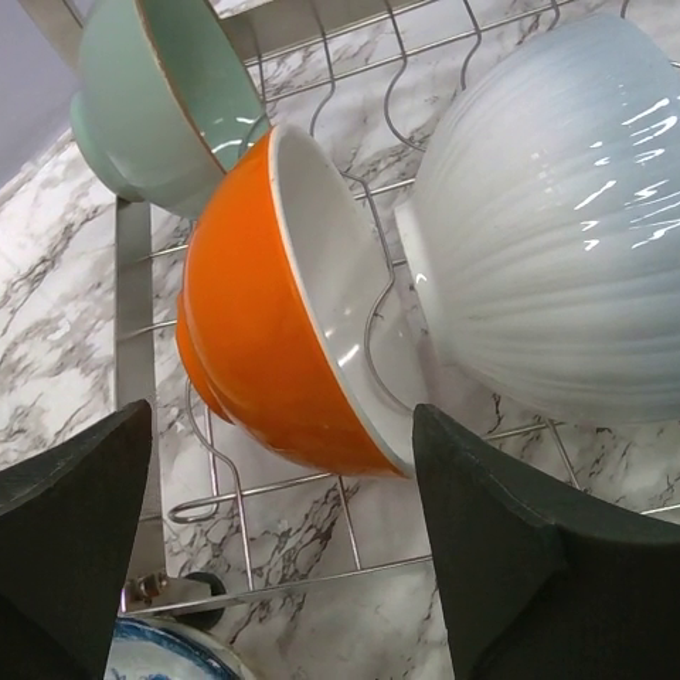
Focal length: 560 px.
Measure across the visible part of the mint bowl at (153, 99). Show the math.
True size ≈ 9.6 cm
Opposite edges: (71, 109), (262, 109)
Apparent size = 262 − 71 = 191 px
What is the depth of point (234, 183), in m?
0.15
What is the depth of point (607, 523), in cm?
7.2
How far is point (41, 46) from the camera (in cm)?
39.0
